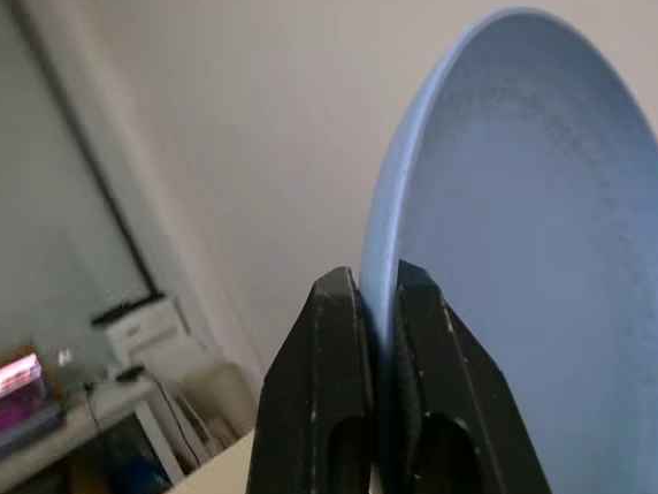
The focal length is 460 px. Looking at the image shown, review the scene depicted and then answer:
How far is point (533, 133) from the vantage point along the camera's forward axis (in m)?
0.157

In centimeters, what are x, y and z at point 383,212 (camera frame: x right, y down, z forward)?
(1.0, -0.6, 8.2)

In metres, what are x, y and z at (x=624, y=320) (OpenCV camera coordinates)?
(0.122, 0.030, 0.188)

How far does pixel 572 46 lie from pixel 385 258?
12.3 cm

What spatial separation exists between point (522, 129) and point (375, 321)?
11.0 cm

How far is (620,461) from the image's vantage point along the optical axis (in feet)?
0.541

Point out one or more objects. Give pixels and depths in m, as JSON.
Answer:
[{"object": "blue plate", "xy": [530, 266], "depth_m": 0.155}]

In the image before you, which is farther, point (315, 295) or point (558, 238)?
point (558, 238)

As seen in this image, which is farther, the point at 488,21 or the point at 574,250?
the point at 574,250

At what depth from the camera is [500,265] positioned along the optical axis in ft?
0.465

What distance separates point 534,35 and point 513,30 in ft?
0.041

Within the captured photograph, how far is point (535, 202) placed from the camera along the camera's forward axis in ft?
0.524

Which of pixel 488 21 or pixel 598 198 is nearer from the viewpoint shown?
pixel 488 21

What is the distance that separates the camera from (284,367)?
6.5 cm

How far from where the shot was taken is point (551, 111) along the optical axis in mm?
161

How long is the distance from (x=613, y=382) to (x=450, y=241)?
0.358 ft

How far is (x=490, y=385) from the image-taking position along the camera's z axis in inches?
2.54

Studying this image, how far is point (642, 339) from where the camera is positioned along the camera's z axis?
189 millimetres
